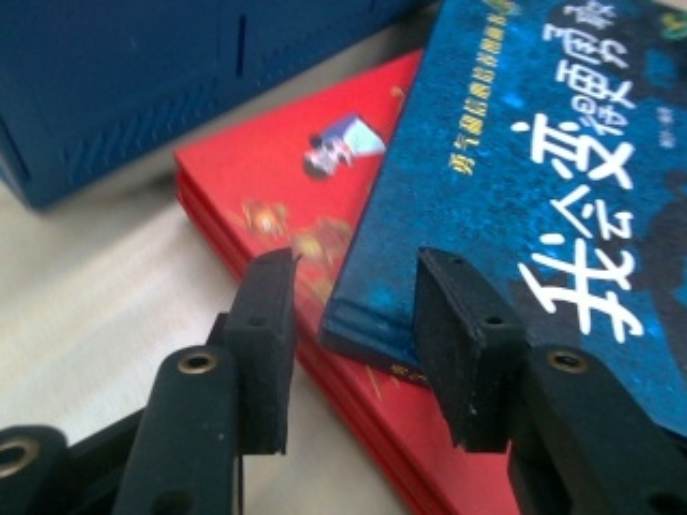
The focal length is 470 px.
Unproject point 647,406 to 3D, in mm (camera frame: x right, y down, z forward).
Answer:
(63, 31, 100)

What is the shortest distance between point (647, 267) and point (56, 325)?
0.535 feet

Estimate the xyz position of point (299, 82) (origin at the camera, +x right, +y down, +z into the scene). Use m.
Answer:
(-0.020, -0.078, 0.206)

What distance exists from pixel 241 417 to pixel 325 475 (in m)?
0.066

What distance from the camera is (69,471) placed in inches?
2.24

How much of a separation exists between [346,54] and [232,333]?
0.190 meters

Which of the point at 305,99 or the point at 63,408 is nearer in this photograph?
the point at 63,408

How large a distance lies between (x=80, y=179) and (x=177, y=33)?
0.057m

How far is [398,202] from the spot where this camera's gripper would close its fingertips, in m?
0.025

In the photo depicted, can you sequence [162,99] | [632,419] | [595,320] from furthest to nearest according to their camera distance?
[162,99] → [595,320] → [632,419]

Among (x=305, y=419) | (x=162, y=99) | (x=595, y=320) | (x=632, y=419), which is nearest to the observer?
(x=632, y=419)

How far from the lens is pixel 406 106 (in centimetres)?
15.2

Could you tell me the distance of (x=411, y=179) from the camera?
0.128 meters

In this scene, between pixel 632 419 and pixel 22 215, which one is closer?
pixel 632 419

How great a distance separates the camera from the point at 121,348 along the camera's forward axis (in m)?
0.130

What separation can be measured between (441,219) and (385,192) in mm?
16

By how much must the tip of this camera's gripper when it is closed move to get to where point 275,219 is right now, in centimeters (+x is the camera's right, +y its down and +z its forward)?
(-2.1, -1.8, 1.6)

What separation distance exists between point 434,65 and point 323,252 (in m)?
0.095

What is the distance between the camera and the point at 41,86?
11.9 centimetres

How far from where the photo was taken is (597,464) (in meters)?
0.052

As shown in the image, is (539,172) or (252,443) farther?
(539,172)

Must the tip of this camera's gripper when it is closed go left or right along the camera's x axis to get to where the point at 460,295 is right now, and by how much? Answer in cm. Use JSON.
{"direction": "right", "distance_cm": 1.8}

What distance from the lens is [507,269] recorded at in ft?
0.371

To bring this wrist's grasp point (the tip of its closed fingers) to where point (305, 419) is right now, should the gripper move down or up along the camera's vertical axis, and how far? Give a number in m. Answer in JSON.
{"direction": "down", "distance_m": 0.039}

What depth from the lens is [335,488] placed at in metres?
0.127

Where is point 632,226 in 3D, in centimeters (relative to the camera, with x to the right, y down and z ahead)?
(8.2, -0.9, 13.8)

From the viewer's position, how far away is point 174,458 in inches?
2.02
